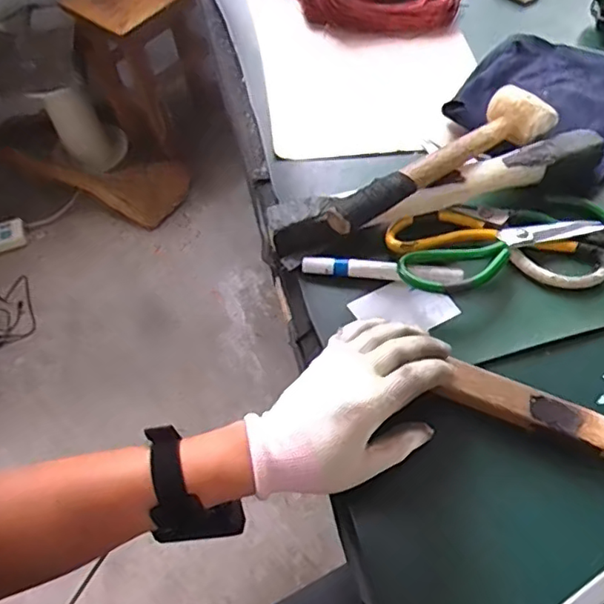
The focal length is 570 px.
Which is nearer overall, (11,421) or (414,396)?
(414,396)

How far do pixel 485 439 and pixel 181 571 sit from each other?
0.931 meters

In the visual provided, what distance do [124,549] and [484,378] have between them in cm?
98.2

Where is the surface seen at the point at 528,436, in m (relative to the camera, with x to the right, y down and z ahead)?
(0.175, 0.104, 0.431)

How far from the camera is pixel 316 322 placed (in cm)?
51.1

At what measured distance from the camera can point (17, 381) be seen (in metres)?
1.459

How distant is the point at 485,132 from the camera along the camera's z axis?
0.551 meters

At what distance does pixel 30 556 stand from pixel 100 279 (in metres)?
1.230

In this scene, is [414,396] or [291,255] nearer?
[414,396]

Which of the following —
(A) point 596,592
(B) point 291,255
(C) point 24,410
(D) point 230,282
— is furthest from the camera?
(D) point 230,282

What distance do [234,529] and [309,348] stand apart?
16.3 centimetres

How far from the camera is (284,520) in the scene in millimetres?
1163

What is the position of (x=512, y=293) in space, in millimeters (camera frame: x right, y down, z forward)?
(187, -7, 504)

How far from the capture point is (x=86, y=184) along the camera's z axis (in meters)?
1.689

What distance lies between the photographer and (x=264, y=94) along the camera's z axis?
2.281 ft

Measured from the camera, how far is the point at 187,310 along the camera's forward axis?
4.908 ft

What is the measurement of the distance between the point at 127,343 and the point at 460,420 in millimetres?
1157

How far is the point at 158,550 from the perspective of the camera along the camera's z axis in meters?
1.164

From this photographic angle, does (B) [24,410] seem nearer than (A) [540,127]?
No

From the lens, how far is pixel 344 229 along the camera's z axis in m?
0.482

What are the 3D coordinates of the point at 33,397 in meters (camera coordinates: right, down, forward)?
(-0.632, 0.227, 1.358)

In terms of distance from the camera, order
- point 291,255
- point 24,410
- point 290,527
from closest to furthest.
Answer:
point 291,255 → point 290,527 → point 24,410

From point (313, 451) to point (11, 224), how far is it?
61.40 inches
